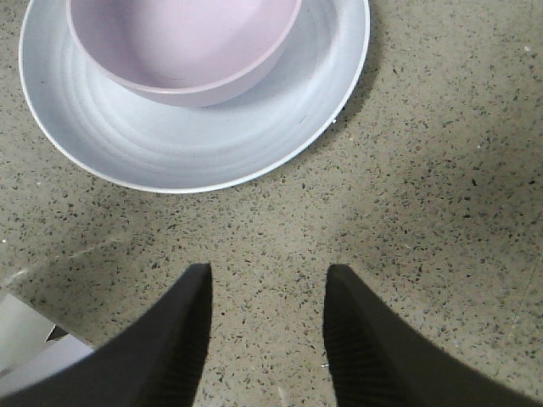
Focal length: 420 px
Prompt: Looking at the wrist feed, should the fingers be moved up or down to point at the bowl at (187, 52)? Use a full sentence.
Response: To point right at the bowl at (187, 52), the image-frame shift for the gripper is up.

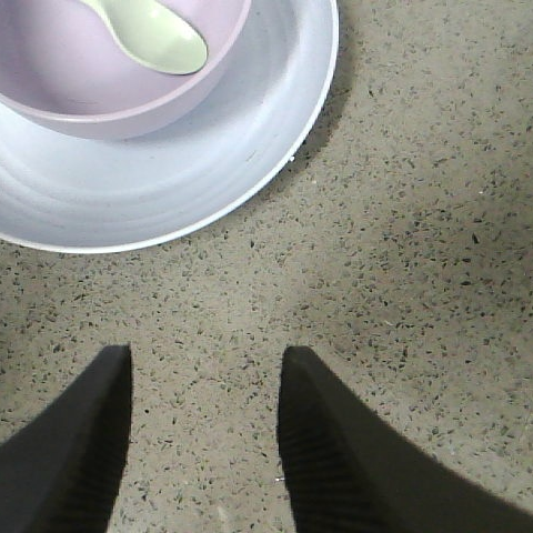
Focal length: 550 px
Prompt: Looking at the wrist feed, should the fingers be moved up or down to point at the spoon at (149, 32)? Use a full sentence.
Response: To point right at the spoon at (149, 32), the image-frame shift for the gripper is up.

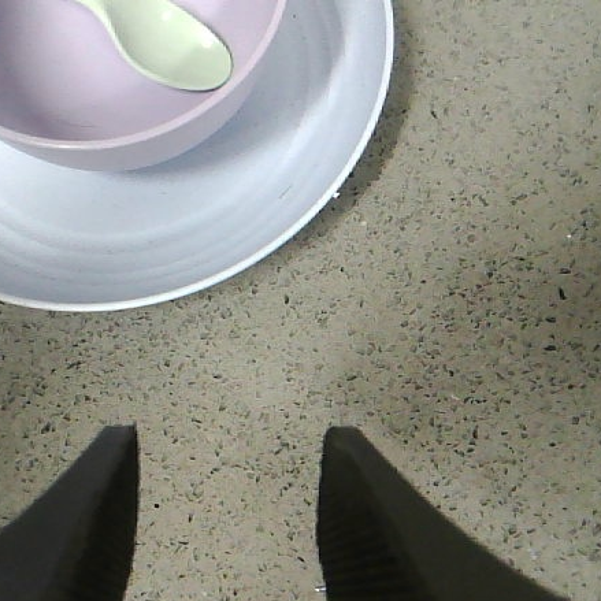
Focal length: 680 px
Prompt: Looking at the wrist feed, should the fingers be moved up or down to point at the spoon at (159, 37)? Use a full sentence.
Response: To point right at the spoon at (159, 37), the image-frame shift for the gripper is up.

